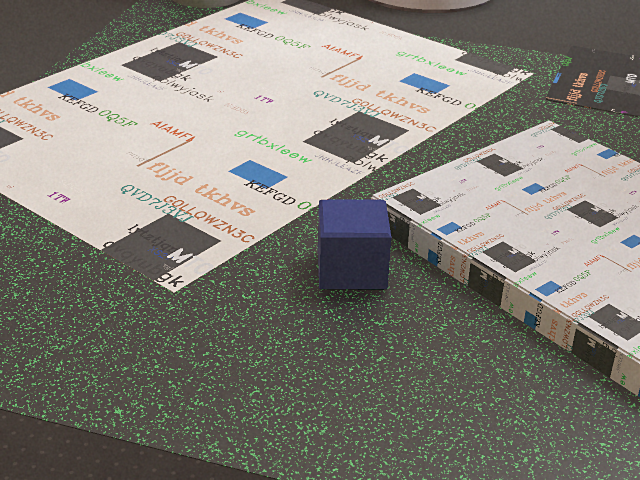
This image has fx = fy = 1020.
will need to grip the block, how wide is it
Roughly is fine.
The width of the block is 29 mm.
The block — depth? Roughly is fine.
Looking through the camera, the block is about 414 mm away.
